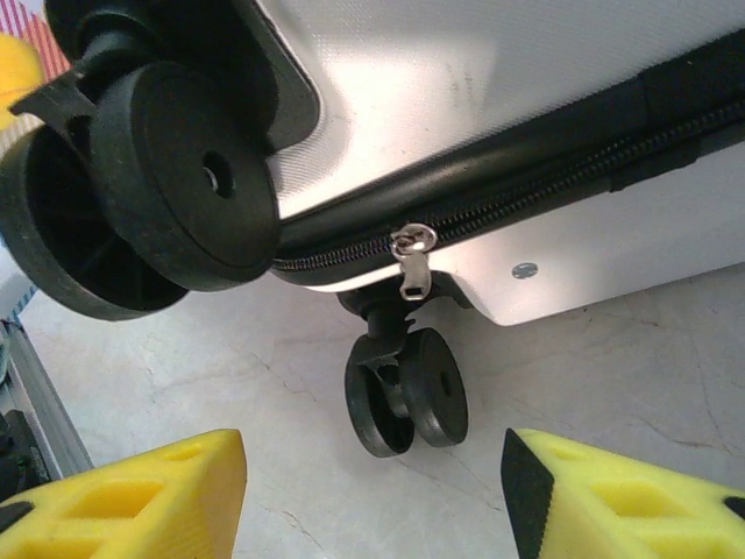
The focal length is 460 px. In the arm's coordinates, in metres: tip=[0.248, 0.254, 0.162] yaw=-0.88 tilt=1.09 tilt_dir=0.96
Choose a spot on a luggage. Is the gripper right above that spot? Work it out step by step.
Luggage: at (526, 162)
Spot straight below the gripper: (529, 515)
Error right in the image ≈ 0.042 m
Error up in the image ≈ 0.077 m
Image right, in the arm's axes = (cos(yaw), sin(yaw)) = (cos(-0.88), sin(-0.88)) = (0.637, -0.771)
Image up, in the arm's axes = (-sin(yaw), cos(yaw)) = (0.771, 0.637)
Move = error right * image right + error up * image up = 0.042 * (0.637, -0.771) + 0.077 * (0.771, 0.637) = (0.086, 0.017) m
New position = tip + move = (0.248, 0.254) + (0.086, 0.017) = (0.334, 0.271) m
Distance to move = sqrt(0.086^2 + 0.017^2) = 0.088 m
Lined up (within 0.02 m)? 0.088 >= 0.02, so no
